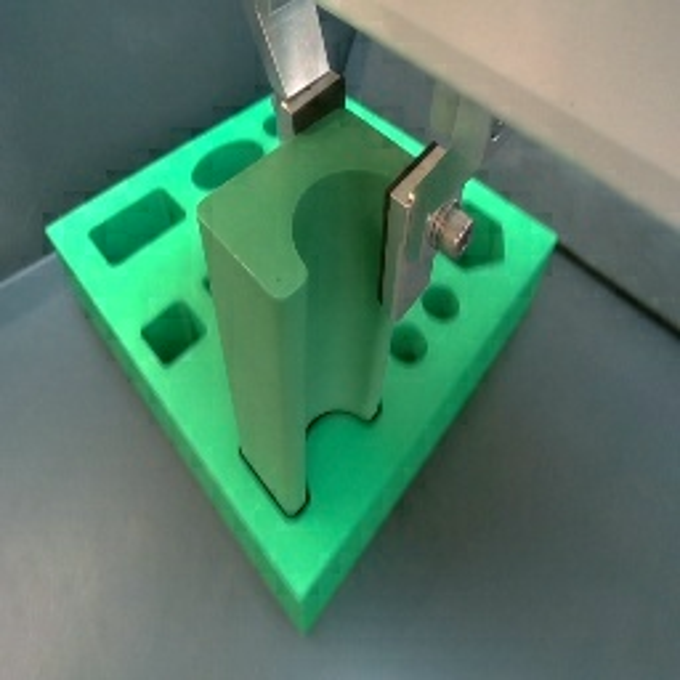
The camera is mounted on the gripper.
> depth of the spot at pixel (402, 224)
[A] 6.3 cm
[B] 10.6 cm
[B] 10.6 cm
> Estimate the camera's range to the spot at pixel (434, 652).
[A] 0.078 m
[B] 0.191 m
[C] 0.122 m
[B] 0.191 m
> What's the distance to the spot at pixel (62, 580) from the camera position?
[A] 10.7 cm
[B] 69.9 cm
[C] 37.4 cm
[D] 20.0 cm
[D] 20.0 cm
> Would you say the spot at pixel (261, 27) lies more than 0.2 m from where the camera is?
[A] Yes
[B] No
[B] No
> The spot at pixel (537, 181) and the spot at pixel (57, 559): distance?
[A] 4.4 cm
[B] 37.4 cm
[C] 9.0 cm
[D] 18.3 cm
[B] 37.4 cm
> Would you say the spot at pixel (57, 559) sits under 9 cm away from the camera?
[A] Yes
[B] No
[B] No
